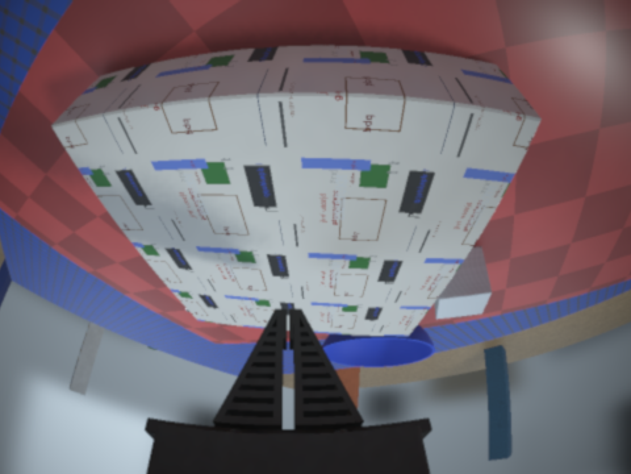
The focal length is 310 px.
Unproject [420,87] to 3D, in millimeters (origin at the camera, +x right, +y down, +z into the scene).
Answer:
(32, -45, 84)

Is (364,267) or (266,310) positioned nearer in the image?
(364,267)

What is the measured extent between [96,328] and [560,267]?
2.73 m

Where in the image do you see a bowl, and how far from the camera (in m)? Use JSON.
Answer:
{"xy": [379, 349], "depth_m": 0.353}

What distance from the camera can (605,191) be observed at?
0.14 meters

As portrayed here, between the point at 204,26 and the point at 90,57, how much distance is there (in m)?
0.06

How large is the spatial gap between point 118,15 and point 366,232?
14.2 cm

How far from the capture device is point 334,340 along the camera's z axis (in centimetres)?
27.9

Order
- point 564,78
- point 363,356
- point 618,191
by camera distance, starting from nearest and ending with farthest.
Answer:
point 564,78 < point 618,191 < point 363,356

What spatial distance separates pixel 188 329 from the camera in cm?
42.2

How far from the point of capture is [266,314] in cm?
21.6

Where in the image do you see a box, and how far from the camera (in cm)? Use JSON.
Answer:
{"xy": [303, 177], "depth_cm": 10.8}

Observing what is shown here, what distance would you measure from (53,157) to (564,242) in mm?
377

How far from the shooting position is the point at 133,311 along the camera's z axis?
15.41 inches

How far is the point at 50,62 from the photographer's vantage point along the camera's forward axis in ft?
0.33

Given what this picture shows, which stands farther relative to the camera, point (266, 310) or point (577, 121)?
point (266, 310)

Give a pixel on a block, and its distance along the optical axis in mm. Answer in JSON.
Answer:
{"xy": [466, 289], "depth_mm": 190}

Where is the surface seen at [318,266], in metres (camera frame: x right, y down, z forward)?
(0.002, 0.015, 0.157)

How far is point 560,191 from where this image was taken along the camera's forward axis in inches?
6.00

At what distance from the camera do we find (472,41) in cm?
9.6
